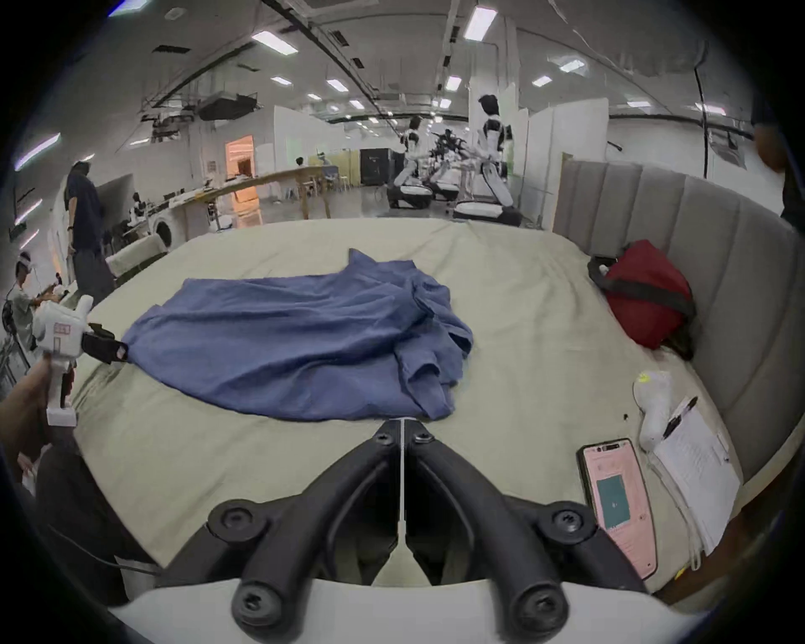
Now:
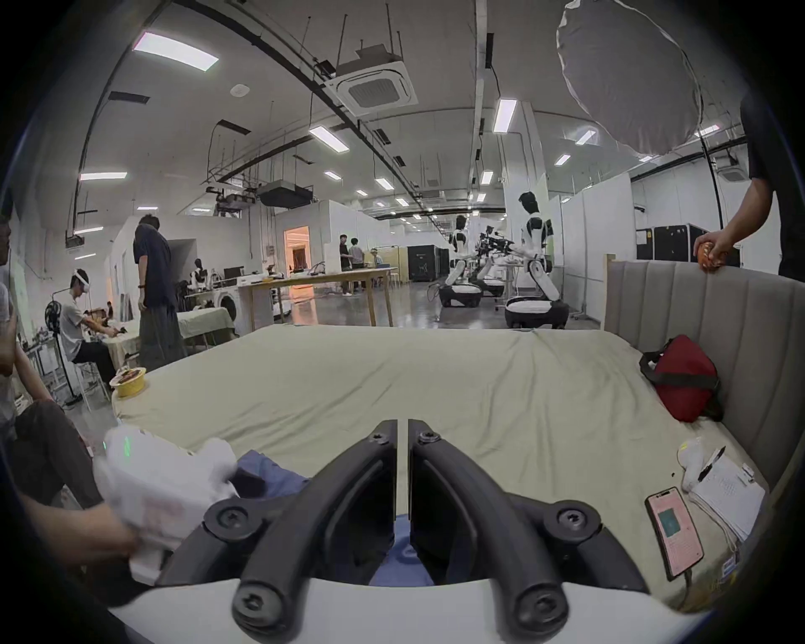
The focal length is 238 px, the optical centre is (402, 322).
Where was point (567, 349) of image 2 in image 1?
[500, 242]
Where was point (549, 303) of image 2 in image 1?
[500, 208]
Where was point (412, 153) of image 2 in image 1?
[373, 56]
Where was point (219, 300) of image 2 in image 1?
[154, 229]
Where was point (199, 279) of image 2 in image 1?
[138, 214]
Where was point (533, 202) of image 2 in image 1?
[494, 104]
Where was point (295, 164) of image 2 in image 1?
[237, 73]
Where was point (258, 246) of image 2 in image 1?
[199, 164]
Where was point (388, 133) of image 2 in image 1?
[347, 35]
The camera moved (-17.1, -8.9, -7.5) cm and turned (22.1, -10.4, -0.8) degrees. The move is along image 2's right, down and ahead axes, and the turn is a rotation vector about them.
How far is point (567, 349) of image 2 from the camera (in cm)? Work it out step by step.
Match in image 1: (500, 242)
Lens distortion: too large to triangulate
Depth: about 75.5 cm
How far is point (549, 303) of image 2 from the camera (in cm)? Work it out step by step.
Match in image 1: (500, 208)
Lens distortion: too large to triangulate
Depth: about 219.7 cm
